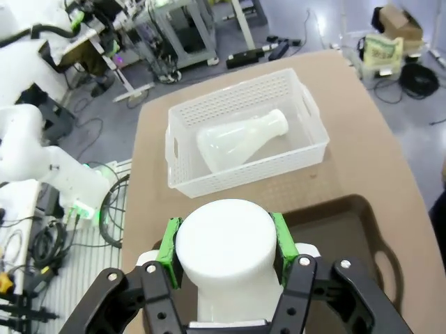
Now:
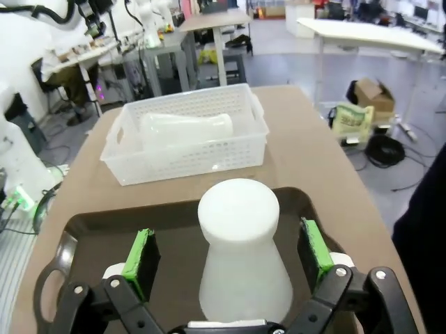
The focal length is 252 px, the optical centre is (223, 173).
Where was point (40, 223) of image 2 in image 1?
[106, 228]
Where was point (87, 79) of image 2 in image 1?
[102, 51]
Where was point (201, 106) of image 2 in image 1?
[247, 96]
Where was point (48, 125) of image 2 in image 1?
[72, 101]
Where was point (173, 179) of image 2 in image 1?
[240, 185]
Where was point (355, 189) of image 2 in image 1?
[406, 182]
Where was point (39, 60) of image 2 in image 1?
[45, 44]
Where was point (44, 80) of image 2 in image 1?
[56, 63]
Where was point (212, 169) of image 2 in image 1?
[275, 173]
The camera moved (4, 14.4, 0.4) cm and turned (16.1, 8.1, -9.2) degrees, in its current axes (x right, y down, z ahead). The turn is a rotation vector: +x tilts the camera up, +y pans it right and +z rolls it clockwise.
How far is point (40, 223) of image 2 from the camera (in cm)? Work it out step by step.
In image 1: (106, 228)
Lens distortion: too large to triangulate
Estimated depth: about 57.9 cm
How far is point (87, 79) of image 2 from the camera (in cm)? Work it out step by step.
In image 1: (102, 51)
Lens distortion: too large to triangulate
Estimated depth: about 227.9 cm
